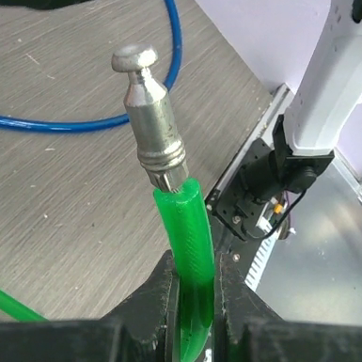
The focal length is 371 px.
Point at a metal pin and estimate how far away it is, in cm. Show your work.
Location: (151, 112)
Edge pixels: (131, 45), (171, 190)
Size in the image = √((171 − 131)² + (190 − 45)²) = 150 px
Real size ≈ 3.4 cm
Depth = focal length × real size ÷ size in the image = 371 × 3.4 ÷ 150 = 8.4 cm
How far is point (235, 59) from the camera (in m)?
0.692
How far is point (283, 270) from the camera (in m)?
0.567
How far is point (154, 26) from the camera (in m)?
0.576
